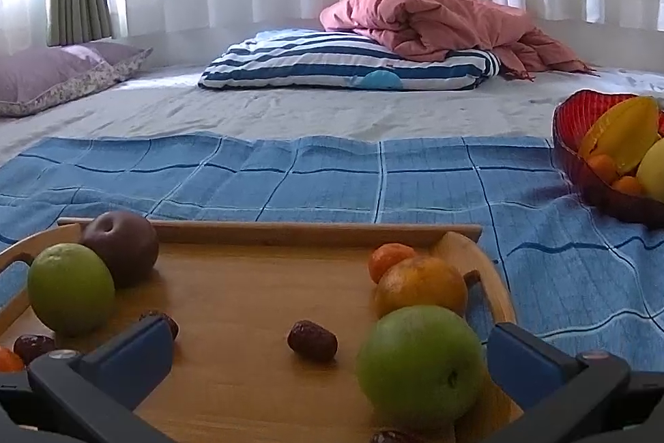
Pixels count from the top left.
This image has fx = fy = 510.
[request] how far is it the green apple at (418, 363) to the large orange at (418, 280)
Round it.
[reply] 3 inches
[request] So which is further, the large orange at (418, 280) or the green apple at (418, 363)?
[reply] The large orange
[request] how wide is the green apple at (418, 363), more than 1 inch?
[reply] Yes
[request] Looking at this photo, what's the depth of the wooden tray at (236, 394)? Round it.
[reply] 10 inches
